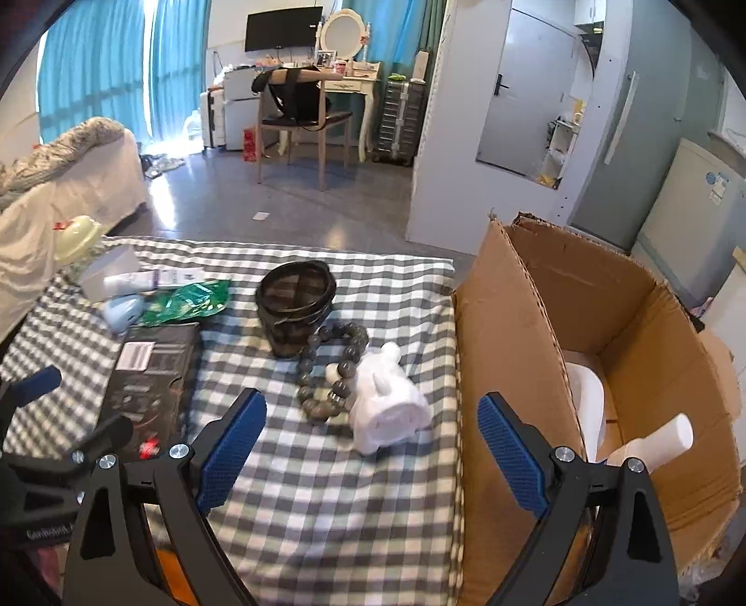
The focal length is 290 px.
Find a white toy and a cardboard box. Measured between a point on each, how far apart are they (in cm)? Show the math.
White toy: pixel (390, 409), depth ≈ 14.7 cm
Cardboard box: pixel (542, 270), depth ≈ 24.4 cm
Gap in the image plane ≈ 18.2 cm
Depth gap = 24.4 - 14.7 = 9.7 cm
Distance = √(gap in the image plane² + depth gap²) = √(18.2² + 9.7²) = 20.6 cm
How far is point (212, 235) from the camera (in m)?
1.211
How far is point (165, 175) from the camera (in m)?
1.783
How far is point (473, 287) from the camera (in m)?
0.234
